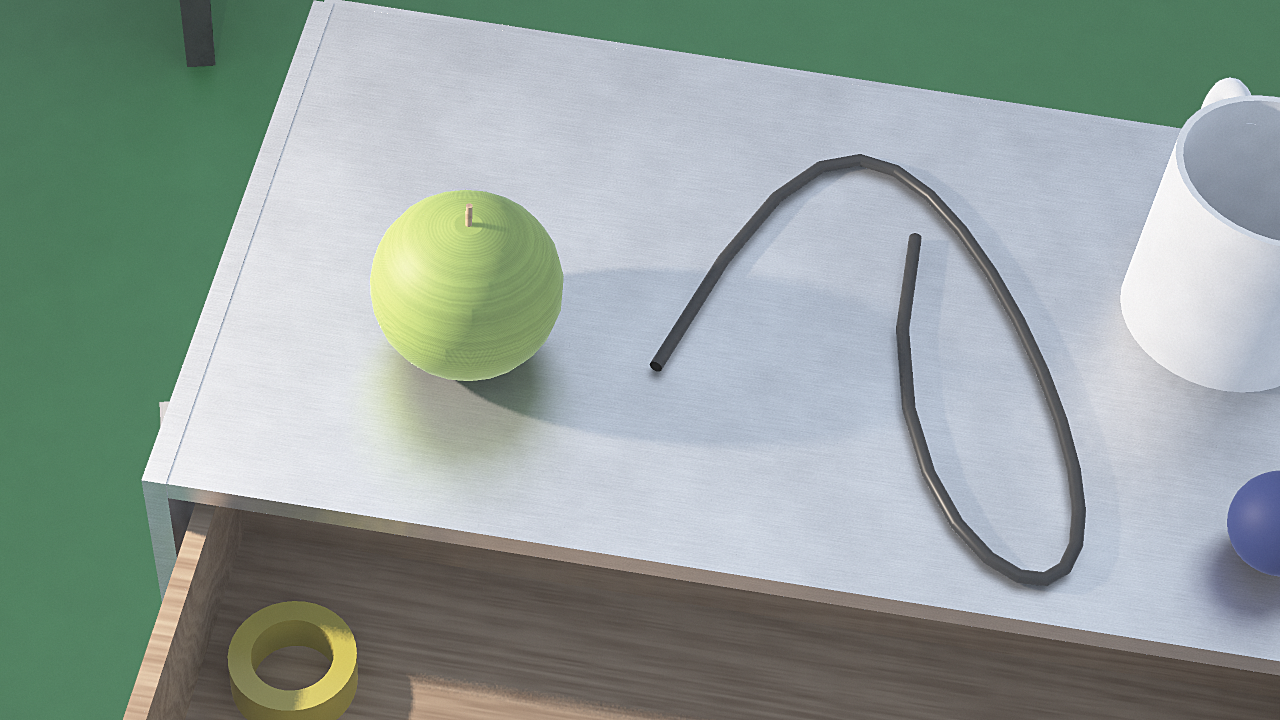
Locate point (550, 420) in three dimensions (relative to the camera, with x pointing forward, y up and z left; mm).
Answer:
(841, -24, 35)

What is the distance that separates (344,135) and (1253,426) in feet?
1.313

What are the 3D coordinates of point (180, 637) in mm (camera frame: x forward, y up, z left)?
(806, -104, 172)

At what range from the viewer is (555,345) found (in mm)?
865

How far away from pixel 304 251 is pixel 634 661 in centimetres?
21.6

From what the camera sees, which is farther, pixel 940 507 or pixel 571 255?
pixel 571 255

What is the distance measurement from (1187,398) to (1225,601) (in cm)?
9.8

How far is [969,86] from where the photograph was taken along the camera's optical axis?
9.053ft

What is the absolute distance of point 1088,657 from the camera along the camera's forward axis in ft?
2.884

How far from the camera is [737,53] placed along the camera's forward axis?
276.5 centimetres

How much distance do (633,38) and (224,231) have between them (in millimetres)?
605

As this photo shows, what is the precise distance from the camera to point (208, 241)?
8.164ft

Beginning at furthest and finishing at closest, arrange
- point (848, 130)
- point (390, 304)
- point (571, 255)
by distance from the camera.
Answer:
point (848, 130) > point (571, 255) > point (390, 304)

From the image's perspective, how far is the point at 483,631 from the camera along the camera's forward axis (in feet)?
2.864

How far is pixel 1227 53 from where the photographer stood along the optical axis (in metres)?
2.840

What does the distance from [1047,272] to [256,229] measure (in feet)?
1.092

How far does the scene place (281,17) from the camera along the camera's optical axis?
2.740 m

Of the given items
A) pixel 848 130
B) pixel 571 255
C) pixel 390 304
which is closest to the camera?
pixel 390 304

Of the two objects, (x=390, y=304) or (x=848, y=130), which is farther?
(x=848, y=130)

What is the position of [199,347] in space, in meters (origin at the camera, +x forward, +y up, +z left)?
(0.850, 0.005, 0.174)

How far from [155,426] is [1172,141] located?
155.3cm

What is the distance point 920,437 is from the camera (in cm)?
84.3

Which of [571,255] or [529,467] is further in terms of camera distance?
[571,255]
